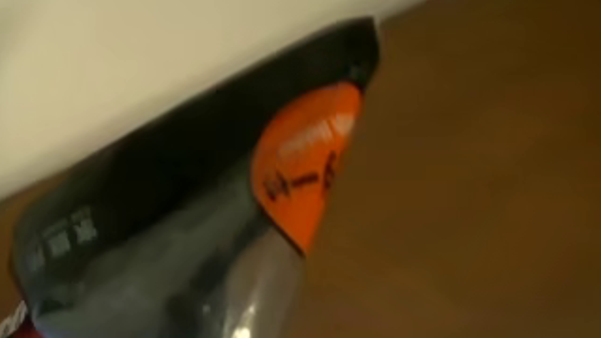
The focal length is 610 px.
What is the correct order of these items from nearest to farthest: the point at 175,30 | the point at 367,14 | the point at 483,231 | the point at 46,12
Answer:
the point at 46,12, the point at 175,30, the point at 483,231, the point at 367,14

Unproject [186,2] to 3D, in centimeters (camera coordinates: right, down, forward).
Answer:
(-4.7, -6.8, 24.6)

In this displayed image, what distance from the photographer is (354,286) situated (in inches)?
10.63

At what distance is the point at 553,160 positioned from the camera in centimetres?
30.1

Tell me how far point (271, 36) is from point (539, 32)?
135mm

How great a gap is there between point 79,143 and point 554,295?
0.731 feet

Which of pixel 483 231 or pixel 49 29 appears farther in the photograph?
pixel 483 231

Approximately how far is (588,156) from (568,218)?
3.3 centimetres

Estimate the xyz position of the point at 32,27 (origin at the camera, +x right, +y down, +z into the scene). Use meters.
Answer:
(-0.096, -0.051, 0.208)

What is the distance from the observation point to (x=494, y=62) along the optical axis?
0.316 m

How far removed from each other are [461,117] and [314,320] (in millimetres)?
120

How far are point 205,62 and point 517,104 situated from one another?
15.0cm

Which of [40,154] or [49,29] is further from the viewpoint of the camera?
[40,154]

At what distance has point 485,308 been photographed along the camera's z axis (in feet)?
0.897

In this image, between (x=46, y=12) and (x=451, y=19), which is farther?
(x=451, y=19)

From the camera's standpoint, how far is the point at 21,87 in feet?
0.763

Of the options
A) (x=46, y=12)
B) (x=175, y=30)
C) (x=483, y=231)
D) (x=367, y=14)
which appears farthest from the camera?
(x=367, y=14)

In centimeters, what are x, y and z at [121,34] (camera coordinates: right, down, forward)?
(-7.2, -5.4, 23.9)

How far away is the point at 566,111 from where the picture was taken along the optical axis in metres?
0.311

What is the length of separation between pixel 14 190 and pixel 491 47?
0.242 metres

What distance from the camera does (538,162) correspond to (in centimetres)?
30.0

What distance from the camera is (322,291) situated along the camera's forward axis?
0.878 feet

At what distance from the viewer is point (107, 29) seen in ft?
0.761
